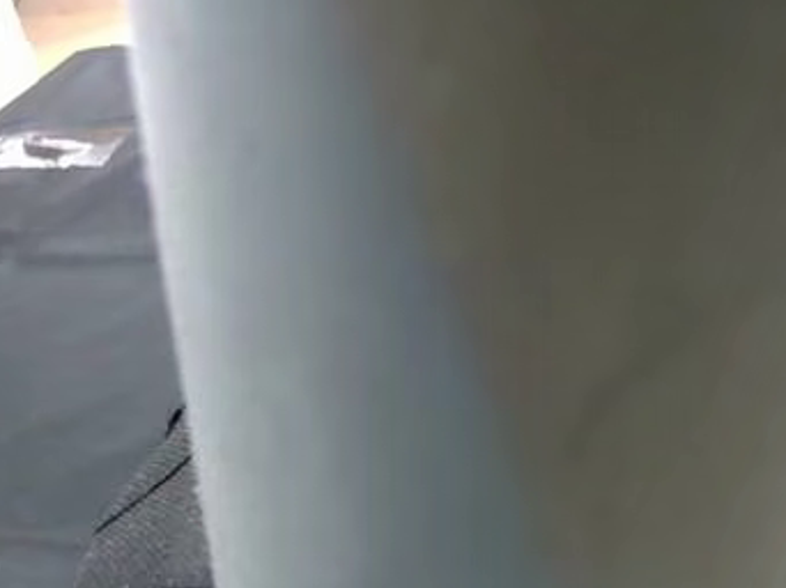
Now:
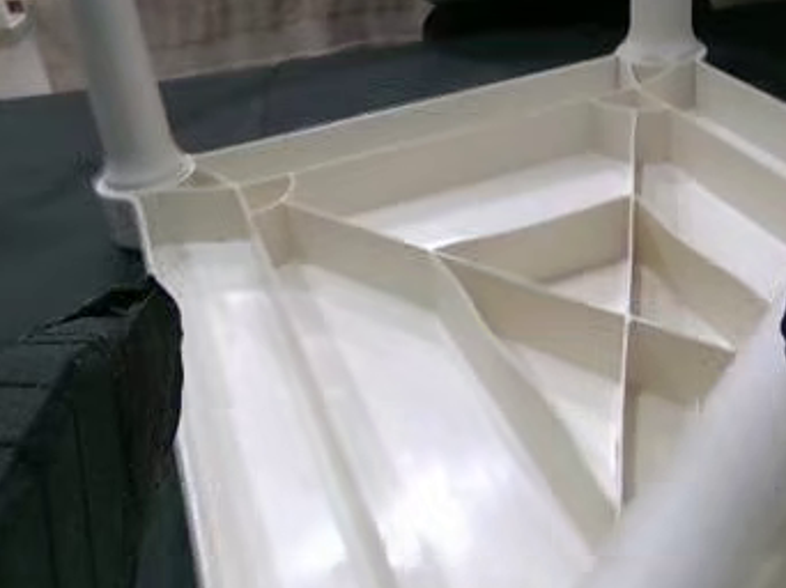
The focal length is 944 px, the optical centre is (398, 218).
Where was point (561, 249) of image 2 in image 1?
hidden
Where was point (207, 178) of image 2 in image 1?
hidden
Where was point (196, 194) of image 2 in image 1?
hidden
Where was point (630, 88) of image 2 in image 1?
out of view
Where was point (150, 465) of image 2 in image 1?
on the gripper
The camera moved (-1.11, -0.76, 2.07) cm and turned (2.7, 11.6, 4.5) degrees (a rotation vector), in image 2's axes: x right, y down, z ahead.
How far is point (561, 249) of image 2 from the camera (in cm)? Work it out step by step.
In image 1: hidden, so can't triangulate
Depth by eye ~ 40.7 cm
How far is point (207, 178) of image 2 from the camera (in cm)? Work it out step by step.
In image 1: hidden, so can't triangulate
Depth by eye ~ 50.5 cm
